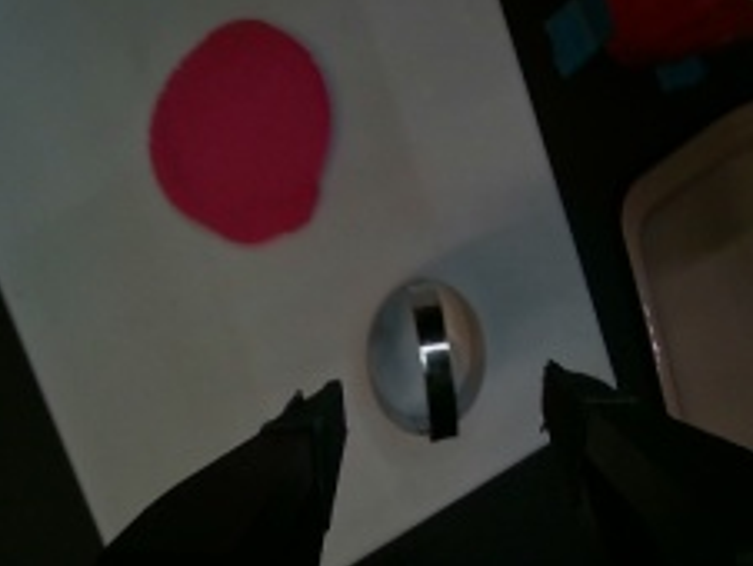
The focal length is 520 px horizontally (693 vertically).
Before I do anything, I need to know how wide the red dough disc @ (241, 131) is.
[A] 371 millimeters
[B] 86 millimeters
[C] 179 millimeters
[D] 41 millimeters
[B] 86 millimeters
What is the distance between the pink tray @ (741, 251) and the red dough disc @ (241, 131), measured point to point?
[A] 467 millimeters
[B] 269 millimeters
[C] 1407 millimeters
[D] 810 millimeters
[B] 269 millimeters
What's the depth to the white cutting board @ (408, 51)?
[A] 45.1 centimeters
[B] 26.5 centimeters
[B] 26.5 centimeters
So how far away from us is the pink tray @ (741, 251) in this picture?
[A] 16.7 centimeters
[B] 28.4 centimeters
[B] 28.4 centimeters
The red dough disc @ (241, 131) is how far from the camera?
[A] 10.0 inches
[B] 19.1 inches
[A] 10.0 inches
